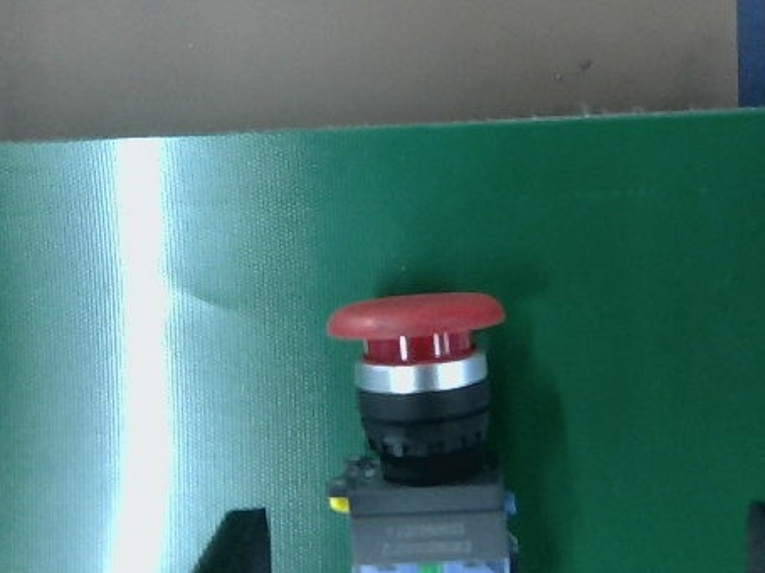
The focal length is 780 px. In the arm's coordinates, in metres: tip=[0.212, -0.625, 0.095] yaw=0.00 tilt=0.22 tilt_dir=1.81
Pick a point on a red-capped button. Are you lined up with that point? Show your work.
Red-capped button: at (412, 419)
Where the gripper would land: (502, 510)
Error right in the image: about -0.019 m
Error up in the image: about 0.020 m
Image right, in the arm's axes = (cos(yaw), sin(yaw)) = (cos(0.00), sin(0.00)) = (1.000, 0.000)
Image up, in the arm's axes = (-sin(yaw), cos(yaw)) = (0.000, 1.000)
Move = error right * image right + error up * image up = -0.019 * (1.000, 0.000) + 0.020 * (0.000, 1.000) = (-0.019, 0.020) m
Target = tip + move = (0.212, -0.625) + (-0.019, 0.020) = (0.193, -0.605) m
Distance to move = sqrt((-0.019)^2 + 0.020^2) = 0.028 m
Lined up (within 0.02 m)? 0.028 >= 0.02, so no
